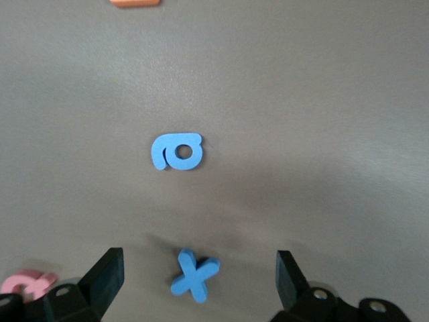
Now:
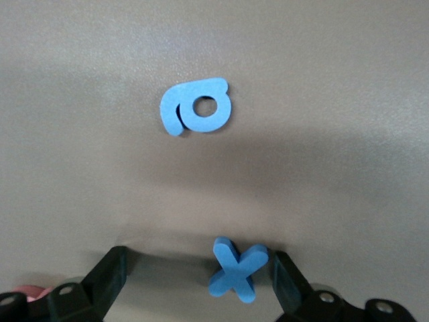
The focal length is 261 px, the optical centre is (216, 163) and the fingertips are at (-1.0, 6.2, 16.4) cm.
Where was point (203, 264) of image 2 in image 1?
[169, 267]
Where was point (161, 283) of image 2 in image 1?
[135, 278]
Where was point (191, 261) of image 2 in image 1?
[160, 264]
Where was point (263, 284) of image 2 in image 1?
[214, 289]
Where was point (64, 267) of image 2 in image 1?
[61, 258]
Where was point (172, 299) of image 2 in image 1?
[142, 293]
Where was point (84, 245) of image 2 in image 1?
[79, 242]
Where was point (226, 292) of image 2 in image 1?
[184, 292]
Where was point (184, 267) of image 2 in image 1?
[154, 268]
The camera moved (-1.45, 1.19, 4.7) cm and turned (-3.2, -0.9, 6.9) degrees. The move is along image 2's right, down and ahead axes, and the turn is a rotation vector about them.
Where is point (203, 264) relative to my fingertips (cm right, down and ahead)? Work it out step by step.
Match in image 1: (169, 267)
Lens distortion: small
Corrected for the turn = (169, 267) rotated by (3.2, 0.9, -6.9) degrees = (186, 255)
Parallax in x = 186 − 203 = -17 px
Pixels from centre = 186 − 216 = -30 px
Depth = (focal length × move right − pixels from centre × move ahead) / parallax = (261 × (-1.45) − (-30) × 4.7) / (-17) = (-378.45 − (-141)) / (-17) = -237.45 / (-17) = 14.0 cm
Right of the camera = (x − centre x) × depth / focal length = (203 − 216) × 14.0 / 261 = -0.7 cm
Down from the camera = (y − centre y) × depth / focal length = (264 − 163) × 14.0 / 261 = 5.4 cm
Offset = (right, down, depth) − fingertips = (-0.7, 5.4, 14.0) − (-1.0, 6.2, 16.4) = (0.3, -0.8, -2.4) cm
Between the fingers? maybe
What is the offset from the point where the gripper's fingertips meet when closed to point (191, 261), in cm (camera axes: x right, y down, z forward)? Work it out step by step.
Match in image 1: (160, 264)
Lens distortion: small
Corrected for the turn = (160, 264) rotated by (3.2, 0.9, -6.9) degrees = (177, 253)
Parallax in x = 177 − 191 = -14 px
Pixels from centre = 177 − 216 = -39 px
Depth = (focal length × move right − pixels from centre × move ahead) / parallax = (261 × (-1.45) − (-39) × 4.7) / (-14) = (-378.45 − (-183.3)) / (-14) = -195.15 / (-14) = 13.9 cm
Right of the camera = (x − centre x) × depth / focal length = (191 − 216) × 13.9 / 261 = -1.3 cm
Down from the camera = (y − centre y) × depth / focal length = (261 − 163) × 13.9 / 261 = 5.2 cm
Offset = (right, down, depth) − fingertips = (-1.3, 5.2, 13.9) − (-1.0, 6.2, 16.4) = (-0.3, -1.0, -2.5) cm
Between the fingers? maybe
